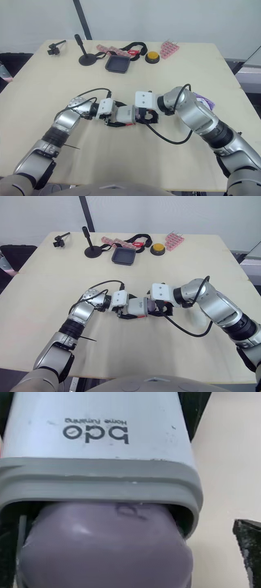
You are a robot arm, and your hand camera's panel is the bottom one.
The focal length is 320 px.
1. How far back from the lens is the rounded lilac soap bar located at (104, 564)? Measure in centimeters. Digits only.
8.3
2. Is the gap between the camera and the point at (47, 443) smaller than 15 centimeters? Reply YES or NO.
YES
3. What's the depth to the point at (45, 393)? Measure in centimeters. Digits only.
10.9
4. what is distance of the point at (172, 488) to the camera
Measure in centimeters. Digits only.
9.0
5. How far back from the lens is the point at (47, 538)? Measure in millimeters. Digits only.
82
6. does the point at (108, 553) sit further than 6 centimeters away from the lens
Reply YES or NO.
YES
